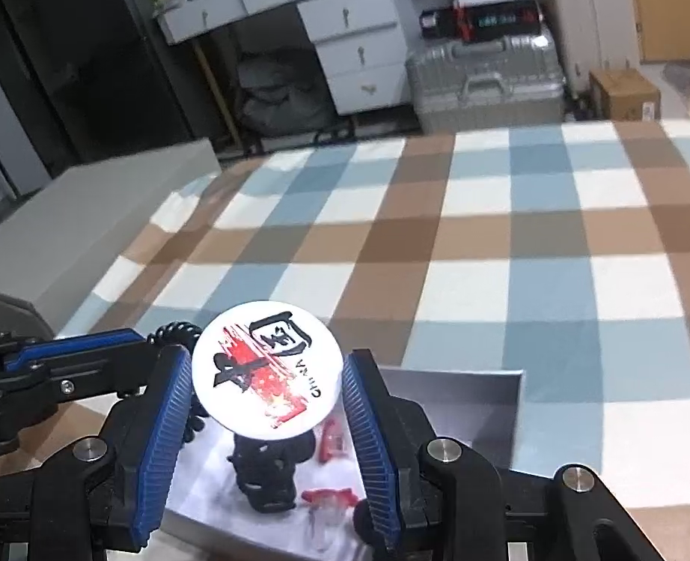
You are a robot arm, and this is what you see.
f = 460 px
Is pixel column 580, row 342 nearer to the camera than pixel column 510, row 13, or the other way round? Pixel column 580, row 342.
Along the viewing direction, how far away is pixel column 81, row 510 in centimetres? 5.9 centimetres.
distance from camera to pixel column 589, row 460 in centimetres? 20.4 centimetres.
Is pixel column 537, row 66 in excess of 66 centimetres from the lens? Yes.
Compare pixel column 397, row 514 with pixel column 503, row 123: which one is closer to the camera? Pixel column 397, row 514.
